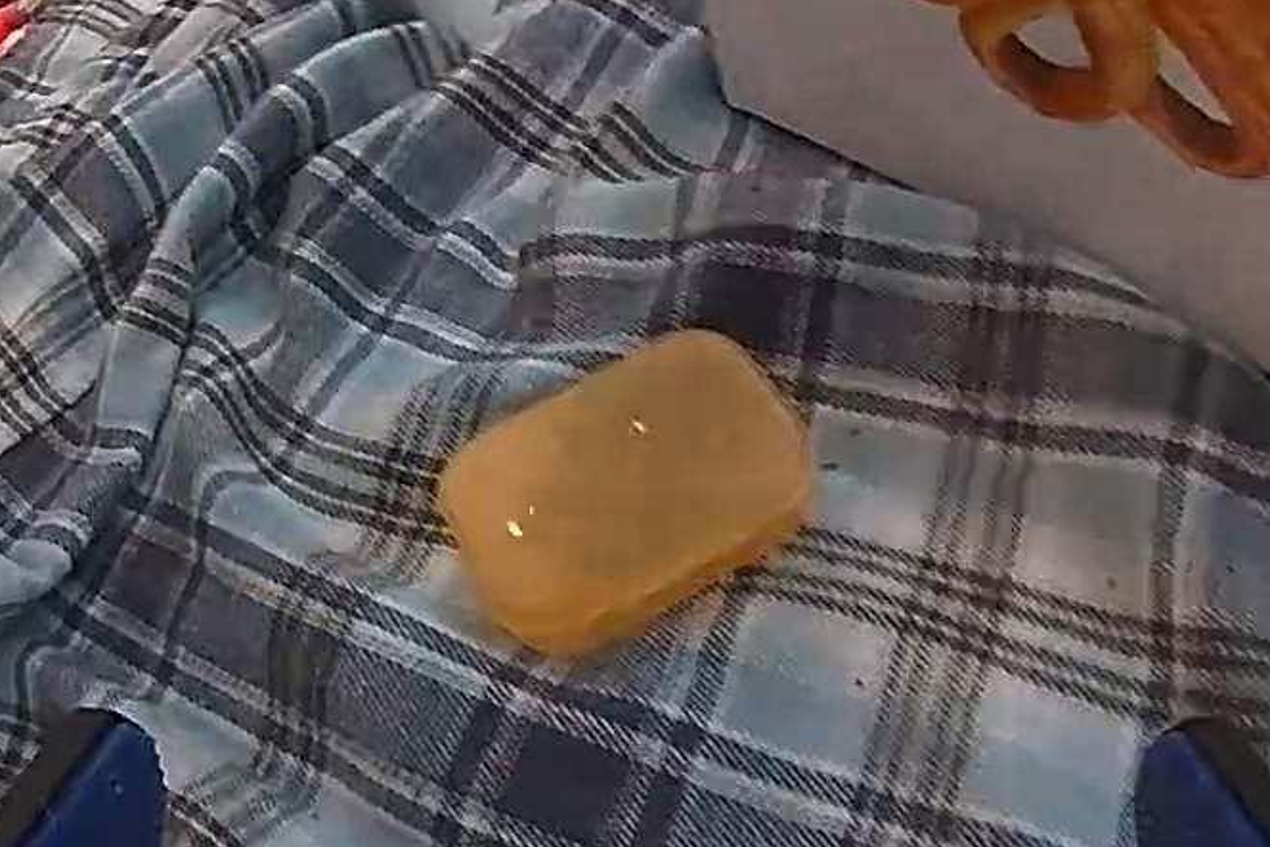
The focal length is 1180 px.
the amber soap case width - 6 centimetres
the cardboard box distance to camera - 17 centimetres
